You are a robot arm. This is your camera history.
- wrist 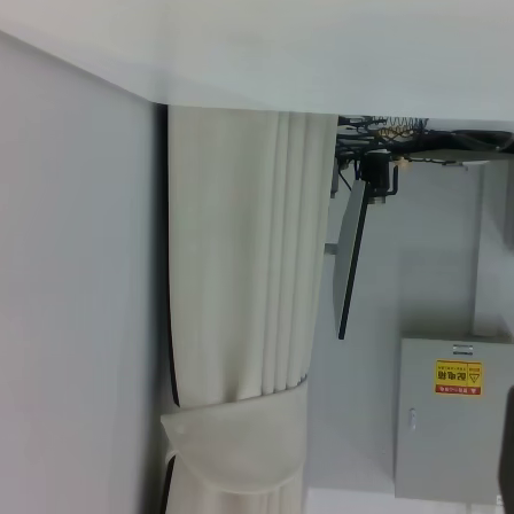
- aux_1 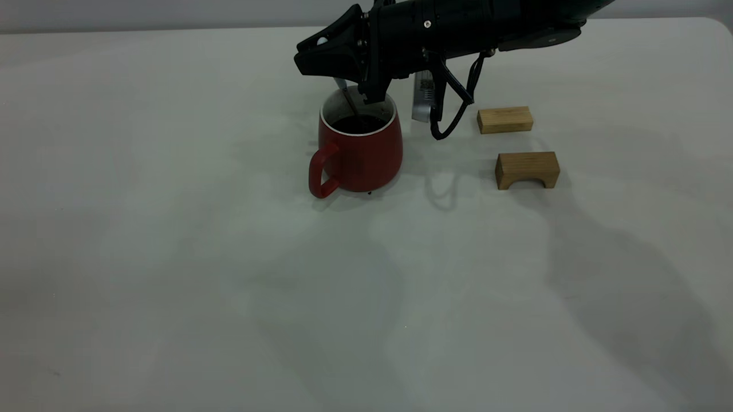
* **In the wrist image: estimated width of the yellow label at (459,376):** 0.22 m
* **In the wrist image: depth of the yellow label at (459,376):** 3.27 m
